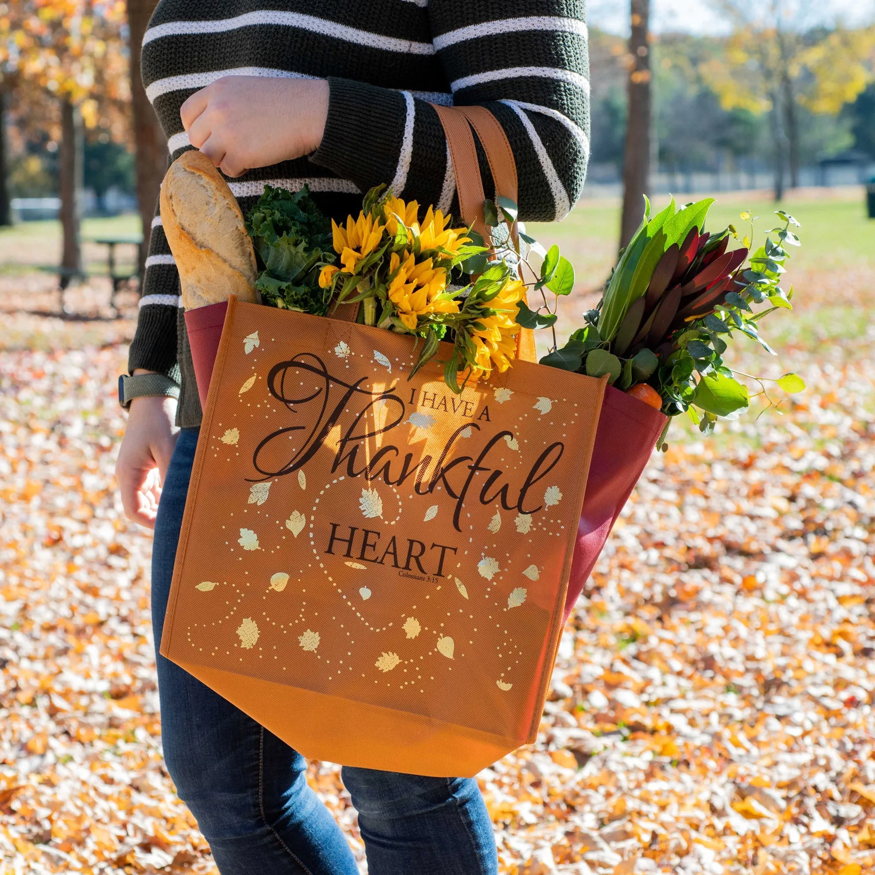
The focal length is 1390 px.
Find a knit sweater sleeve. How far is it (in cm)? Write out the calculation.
Pixel: (157, 308)
Edges: (154, 369), (155, 206)
Apparent span = sqrt((155 - 154)^2 + (369 - 206)^2) = 163 px
Actual span: about 16.5 cm
Depth = focal length * actual span / apparent span = 1390 * 16.5 / 163 = 140.7 cm
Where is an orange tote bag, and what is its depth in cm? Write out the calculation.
Pixel: (376, 538)
Edges: (407, 769), (460, 118)
Apparent span = sqrt((460 - 407)^2 + (769 - 118)^2) = 653 px
Actual span: about 53.0 cm
Depth = focal length * actual span / apparent span = 1390 * 53.0 / 653 = 112.8 cm
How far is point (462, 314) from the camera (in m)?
1.090
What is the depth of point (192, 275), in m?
1.161
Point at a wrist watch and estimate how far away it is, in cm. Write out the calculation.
Pixel: (145, 387)
Edges: (118, 389), (177, 385)
Apparent span = sqrt((177 - 118)^2 + (389 - 385)^2) = 59 px
Actual span: about 6.1 cm
Depth = focal length * actual span / apparent span = 1390 * 6.1 / 59 = 143.7 cm
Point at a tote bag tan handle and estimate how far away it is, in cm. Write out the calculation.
Pixel: (474, 181)
Edges: (463, 107), (528, 359)
Apparent span = sqrt((528 - 463)^2 + (359 - 107)^2) = 260 px
Actual span: about 21.6 cm
Depth = focal length * actual span / apparent span = 1390 * 21.6 / 260 = 115.5 cm
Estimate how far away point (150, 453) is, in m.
1.415
